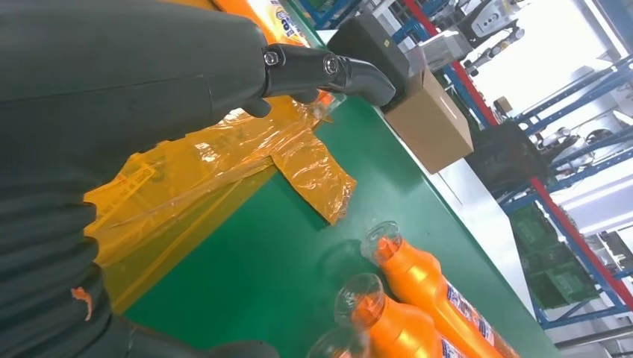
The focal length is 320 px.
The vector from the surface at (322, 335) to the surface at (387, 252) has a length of 138 mm.
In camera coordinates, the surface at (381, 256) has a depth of 406 mm.
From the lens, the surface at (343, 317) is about 332 mm away.
